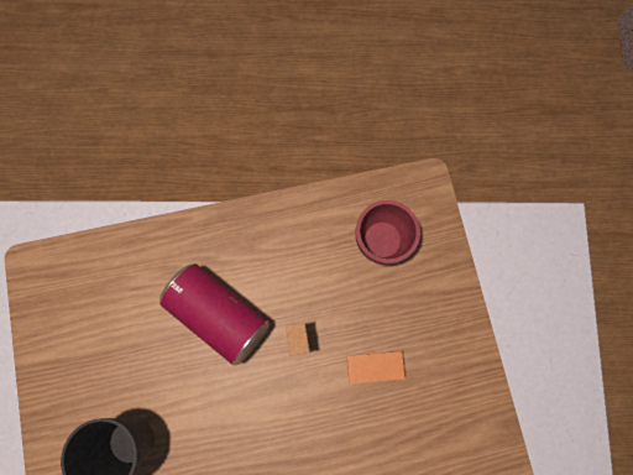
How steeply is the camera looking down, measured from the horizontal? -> Approx. 78 deg.
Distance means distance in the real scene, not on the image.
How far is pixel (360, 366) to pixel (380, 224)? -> Approx. 7.2 inches.
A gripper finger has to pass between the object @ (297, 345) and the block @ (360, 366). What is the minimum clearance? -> Approx. 1.8 inches.
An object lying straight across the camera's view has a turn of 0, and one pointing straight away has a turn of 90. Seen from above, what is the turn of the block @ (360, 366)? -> Approx. 4 deg.
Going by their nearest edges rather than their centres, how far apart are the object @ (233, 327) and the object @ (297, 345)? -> Approx. 0.8 inches.
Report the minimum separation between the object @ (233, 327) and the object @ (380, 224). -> Approx. 5.6 inches.
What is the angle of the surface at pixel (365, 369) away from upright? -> Approx. 90 deg.
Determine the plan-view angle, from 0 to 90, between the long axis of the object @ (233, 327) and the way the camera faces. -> Approx. 53 deg.
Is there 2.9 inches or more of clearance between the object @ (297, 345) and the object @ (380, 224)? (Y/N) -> Y.
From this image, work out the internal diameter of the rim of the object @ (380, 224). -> Approx. 2.7 inches.
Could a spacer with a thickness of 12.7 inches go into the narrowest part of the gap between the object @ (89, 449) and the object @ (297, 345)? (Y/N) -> N.
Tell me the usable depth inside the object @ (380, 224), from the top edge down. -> Approx. 2.1 inches.
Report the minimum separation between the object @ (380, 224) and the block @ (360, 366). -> Approx. 4.2 inches.
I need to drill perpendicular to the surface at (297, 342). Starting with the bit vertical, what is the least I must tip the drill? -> Approx. 0 deg.
